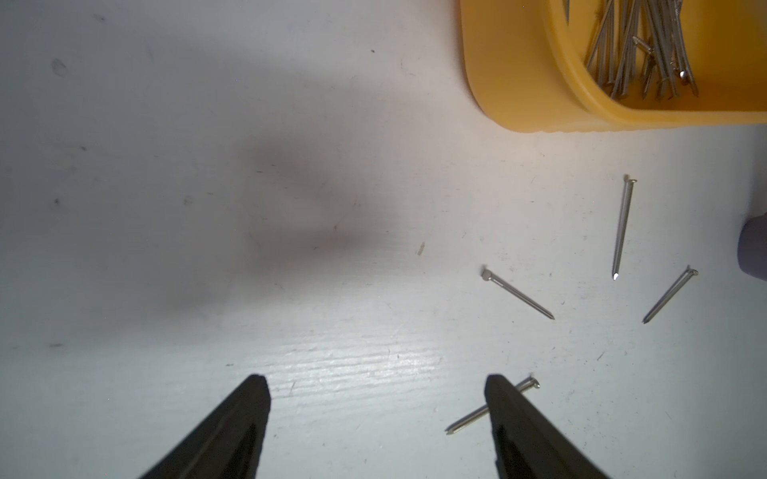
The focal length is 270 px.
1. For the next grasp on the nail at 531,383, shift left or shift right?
right
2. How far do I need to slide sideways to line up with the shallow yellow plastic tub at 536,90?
6.9 cm to the right
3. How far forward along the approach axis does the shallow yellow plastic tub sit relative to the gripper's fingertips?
6.9 cm
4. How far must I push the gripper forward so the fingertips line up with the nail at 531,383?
6.6 cm
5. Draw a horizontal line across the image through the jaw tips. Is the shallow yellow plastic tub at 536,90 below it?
no
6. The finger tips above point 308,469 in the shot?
yes
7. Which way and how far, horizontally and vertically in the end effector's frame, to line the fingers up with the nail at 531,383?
11.0 cm to the right; 9.0 cm down
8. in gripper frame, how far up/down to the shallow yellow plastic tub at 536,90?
8.8 cm up
